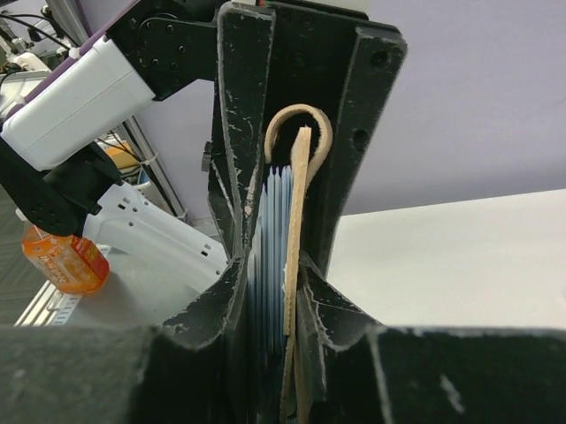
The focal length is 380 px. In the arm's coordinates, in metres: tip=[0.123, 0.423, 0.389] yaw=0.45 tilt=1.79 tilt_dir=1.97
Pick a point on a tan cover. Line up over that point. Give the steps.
Tan cover: at (294, 222)
Where the gripper would land: below the image
Offset right in the image ≈ 0.015 m
Offset up in the image ≈ -0.016 m, after correcting for the viewing angle (in raw pixels, the point is above the landing spot)
Image right, in the arm's axes = (cos(yaw), sin(yaw)) = (cos(0.45), sin(0.45)) = (0.900, 0.435)
Image up, in the arm's axes = (-sin(yaw), cos(yaw)) = (-0.435, 0.900)
Move = offset right × image right + offset up × image up = 0.015 × (0.900, 0.435) + (-0.016) × (-0.435, 0.900) = (0.020, -0.008) m
Goal = tip + move = (0.123, 0.423) + (0.020, -0.008) = (0.143, 0.415) m
Distance to move = √(0.020² + (-0.008)²) = 0.022 m
Lined up before the move (within 0.02 m)? 0.022 ≥ 0.02, so no
